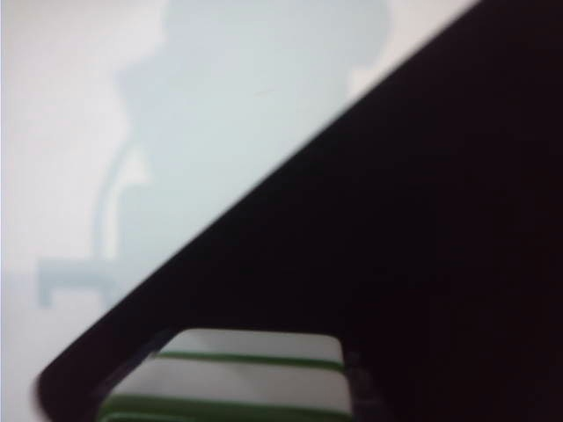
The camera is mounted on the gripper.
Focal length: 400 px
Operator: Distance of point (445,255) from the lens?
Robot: 16 cm.
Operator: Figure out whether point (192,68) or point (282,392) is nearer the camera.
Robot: Point (282,392).
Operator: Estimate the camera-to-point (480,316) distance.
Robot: 16 cm.
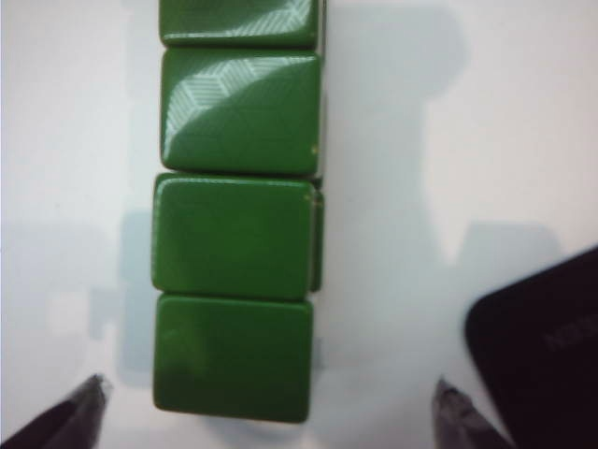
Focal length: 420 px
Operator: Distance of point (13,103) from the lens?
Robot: 16 cm.
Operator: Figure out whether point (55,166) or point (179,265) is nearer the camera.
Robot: Point (179,265).
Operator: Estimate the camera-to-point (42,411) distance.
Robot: 17 cm.
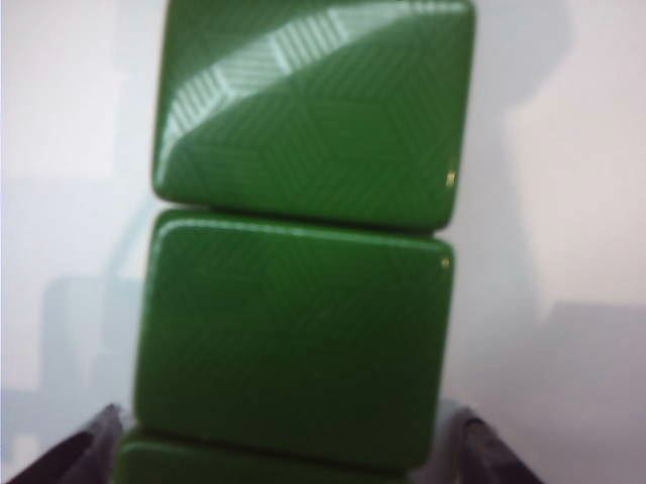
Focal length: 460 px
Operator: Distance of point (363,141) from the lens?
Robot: 6 cm.
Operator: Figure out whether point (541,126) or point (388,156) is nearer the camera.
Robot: Point (388,156).
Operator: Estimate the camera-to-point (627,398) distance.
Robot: 10 cm.
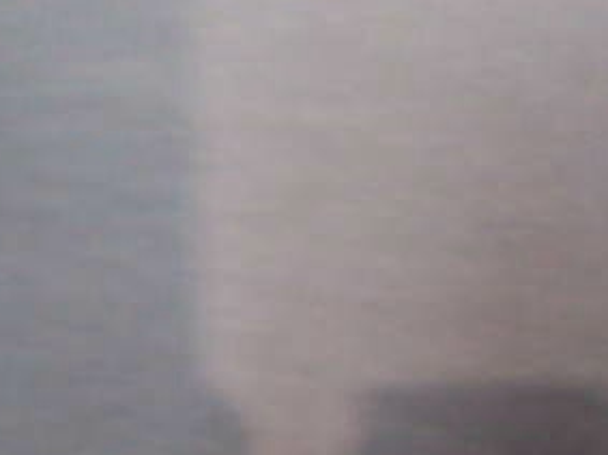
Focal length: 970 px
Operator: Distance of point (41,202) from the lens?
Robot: 10 cm.
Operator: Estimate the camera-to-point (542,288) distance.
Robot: 10 cm.
